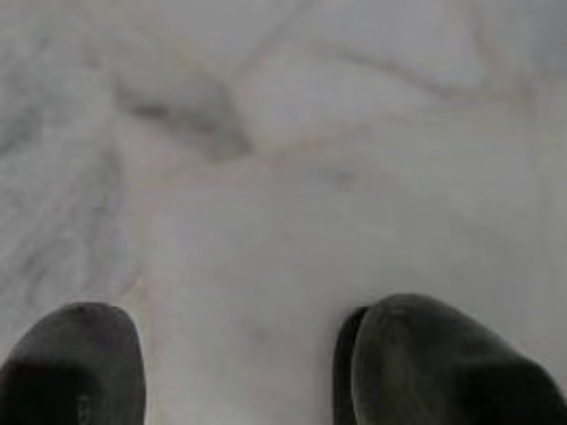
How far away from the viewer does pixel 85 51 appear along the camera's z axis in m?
0.685

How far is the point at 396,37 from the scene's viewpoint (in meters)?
0.691

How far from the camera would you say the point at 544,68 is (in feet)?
2.271

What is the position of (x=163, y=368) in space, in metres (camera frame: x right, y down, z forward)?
(-0.094, 0.123, 0.662)

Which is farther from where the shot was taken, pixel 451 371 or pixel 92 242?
pixel 92 242

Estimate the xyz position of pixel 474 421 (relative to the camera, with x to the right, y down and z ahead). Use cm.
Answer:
(1.5, 1.7, 6.9)

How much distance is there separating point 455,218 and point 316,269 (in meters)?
0.113

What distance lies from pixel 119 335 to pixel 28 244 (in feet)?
2.009

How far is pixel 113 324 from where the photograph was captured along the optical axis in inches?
3.46

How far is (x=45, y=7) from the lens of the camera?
0.688m

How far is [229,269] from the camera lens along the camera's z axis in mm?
671

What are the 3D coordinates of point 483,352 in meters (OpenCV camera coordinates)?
(0.018, 0.013, 0.080)

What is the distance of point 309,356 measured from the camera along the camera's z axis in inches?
26.24

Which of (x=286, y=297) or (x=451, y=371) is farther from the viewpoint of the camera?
(x=286, y=297)

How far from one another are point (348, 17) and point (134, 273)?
0.852 feet

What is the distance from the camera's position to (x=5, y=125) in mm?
679

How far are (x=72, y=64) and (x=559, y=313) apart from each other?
423 millimetres

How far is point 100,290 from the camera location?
668 millimetres

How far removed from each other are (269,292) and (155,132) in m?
0.155

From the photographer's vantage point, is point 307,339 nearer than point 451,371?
No

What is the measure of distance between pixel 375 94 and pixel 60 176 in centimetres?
25.5
